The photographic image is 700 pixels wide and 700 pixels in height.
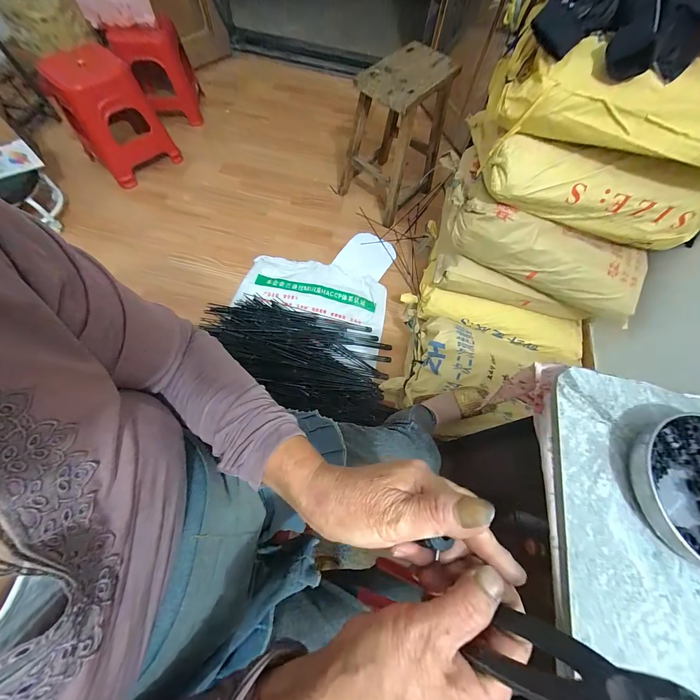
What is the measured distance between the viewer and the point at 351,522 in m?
0.187

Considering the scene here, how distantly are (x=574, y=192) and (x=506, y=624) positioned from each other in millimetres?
944

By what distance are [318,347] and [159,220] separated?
43.14 inches

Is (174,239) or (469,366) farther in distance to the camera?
(174,239)

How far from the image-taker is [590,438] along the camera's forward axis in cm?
31.0

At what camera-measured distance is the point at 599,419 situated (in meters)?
0.319

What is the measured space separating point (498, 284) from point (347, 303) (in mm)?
582

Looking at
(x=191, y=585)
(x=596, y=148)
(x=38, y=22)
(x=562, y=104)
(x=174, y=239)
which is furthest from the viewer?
(x=38, y=22)

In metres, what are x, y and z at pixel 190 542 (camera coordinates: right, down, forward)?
(-0.144, 0.173, 0.267)

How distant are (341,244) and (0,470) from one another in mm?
1427

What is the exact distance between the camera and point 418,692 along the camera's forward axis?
6.00 inches

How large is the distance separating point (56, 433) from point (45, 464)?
0.049 feet

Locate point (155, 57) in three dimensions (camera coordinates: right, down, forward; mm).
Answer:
(-1097, -1651, 1679)

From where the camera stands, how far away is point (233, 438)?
24.4 cm

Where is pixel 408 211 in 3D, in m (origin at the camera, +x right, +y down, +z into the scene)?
(0.319, -0.751, 1.612)

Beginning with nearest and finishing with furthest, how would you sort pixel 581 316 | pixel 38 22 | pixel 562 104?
pixel 562 104 → pixel 581 316 → pixel 38 22

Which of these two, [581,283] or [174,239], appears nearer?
[581,283]

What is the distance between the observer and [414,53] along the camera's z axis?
124.8cm

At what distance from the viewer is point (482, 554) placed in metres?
0.186

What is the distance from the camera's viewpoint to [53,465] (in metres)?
0.155

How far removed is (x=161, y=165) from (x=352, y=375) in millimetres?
1793

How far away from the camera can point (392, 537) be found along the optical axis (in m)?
0.182

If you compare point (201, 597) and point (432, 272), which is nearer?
point (201, 597)
